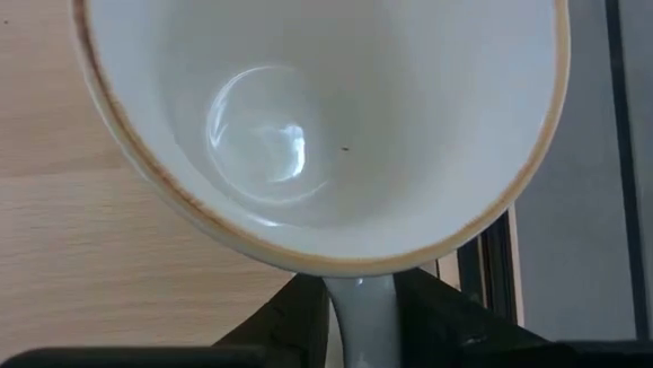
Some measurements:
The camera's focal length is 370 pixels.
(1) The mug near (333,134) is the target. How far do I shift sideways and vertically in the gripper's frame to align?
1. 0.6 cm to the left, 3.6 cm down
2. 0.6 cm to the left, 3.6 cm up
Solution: 2.
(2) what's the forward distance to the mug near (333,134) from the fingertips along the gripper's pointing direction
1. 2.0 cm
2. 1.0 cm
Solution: 1.
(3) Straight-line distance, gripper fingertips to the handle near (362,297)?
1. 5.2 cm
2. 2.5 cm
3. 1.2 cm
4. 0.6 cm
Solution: 2.
